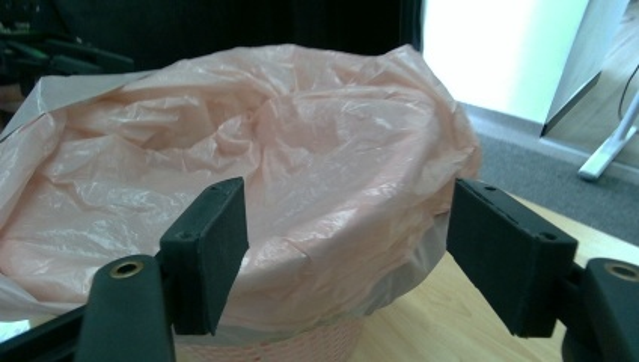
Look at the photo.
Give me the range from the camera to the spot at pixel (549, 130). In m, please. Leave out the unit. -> 1.64
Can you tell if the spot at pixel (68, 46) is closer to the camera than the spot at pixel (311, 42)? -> yes
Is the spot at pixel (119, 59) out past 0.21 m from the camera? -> yes
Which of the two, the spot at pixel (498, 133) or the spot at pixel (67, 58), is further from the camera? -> spot at pixel (498, 133)
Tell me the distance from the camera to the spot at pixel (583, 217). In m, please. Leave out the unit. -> 1.21
